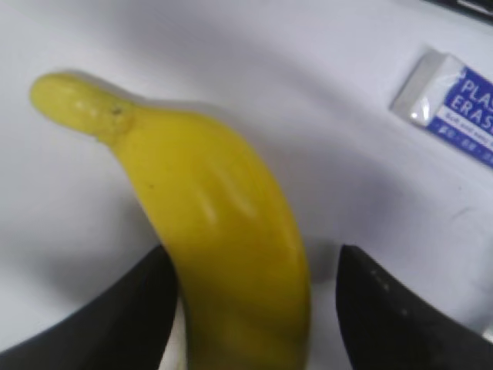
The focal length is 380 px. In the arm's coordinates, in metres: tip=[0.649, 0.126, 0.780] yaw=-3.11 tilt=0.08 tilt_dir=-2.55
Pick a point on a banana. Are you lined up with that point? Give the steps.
Banana: at (215, 231)
Where the gripper would land: (253, 271)
Offset right in the image ≈ -0.011 m
Offset up in the image ≈ 0.021 m
Image right, in the arm's axes = (cos(yaw), sin(yaw)) = (cos(-3.11), sin(-3.11)) = (-1.000, -0.032)
Image up, in the arm's axes = (-sin(yaw), cos(yaw)) = (0.032, -1.000)
Move = offset right · image right + offset up · image up = -0.011 · (-1.000, -0.032) + 0.021 · (0.032, -1.000) = (0.012, -0.021) m
Goal = tip + move = (0.649, 0.126) + (0.012, -0.021) = (0.661, 0.105) m
Distance to move = √(0.012² + (-0.021)²) = 0.024 m
Lined up (within 0.02 m)? 0.024 ≥ 0.02, so no
